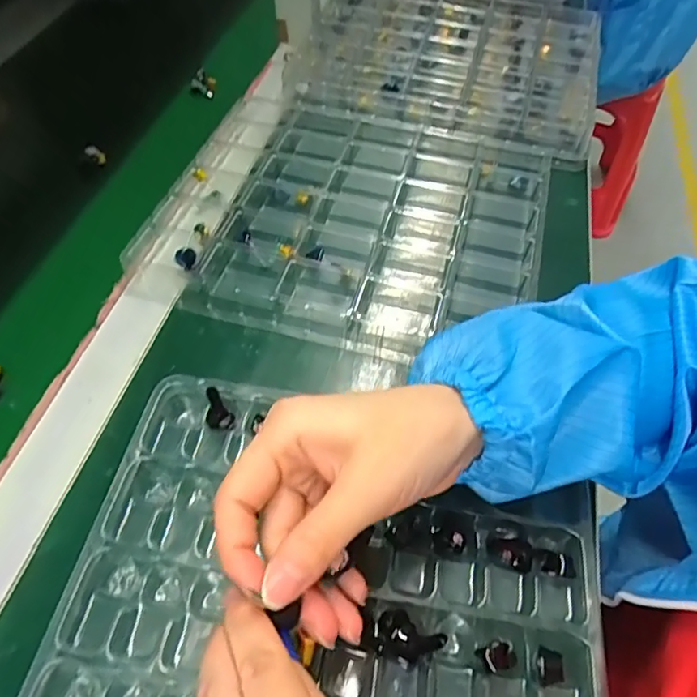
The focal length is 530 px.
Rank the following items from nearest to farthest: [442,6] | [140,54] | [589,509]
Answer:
[589,509] < [442,6] < [140,54]

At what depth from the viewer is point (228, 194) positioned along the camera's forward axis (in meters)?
0.451

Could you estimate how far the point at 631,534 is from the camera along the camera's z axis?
1.280 feet

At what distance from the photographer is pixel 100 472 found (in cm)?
32.0

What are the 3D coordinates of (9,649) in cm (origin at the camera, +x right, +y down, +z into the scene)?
(-16.7, 14.8, 26.3)

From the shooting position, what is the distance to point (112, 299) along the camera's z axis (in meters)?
0.396

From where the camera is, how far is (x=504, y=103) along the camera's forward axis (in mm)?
523

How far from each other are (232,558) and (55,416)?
19.4 cm

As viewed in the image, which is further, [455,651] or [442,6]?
[442,6]

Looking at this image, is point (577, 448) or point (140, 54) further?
point (140, 54)

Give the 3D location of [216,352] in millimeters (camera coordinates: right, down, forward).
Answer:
(-91, 3, 370)

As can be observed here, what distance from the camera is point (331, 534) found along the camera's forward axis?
200 millimetres

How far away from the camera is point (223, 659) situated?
0.180 metres

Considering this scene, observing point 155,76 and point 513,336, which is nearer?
point 513,336

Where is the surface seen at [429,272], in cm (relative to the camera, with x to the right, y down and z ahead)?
(6.3, -5.9, 41.8)

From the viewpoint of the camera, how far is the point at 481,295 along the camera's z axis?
15.95 inches

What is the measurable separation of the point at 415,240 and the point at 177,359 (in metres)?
0.206

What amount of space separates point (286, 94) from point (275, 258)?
209 millimetres

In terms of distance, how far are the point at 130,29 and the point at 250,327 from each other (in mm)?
577

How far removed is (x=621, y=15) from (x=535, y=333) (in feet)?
4.062

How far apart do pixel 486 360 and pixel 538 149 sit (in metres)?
0.335

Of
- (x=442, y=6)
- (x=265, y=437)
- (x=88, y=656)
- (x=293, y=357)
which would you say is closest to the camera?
(x=265, y=437)

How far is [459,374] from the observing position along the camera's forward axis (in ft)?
0.788
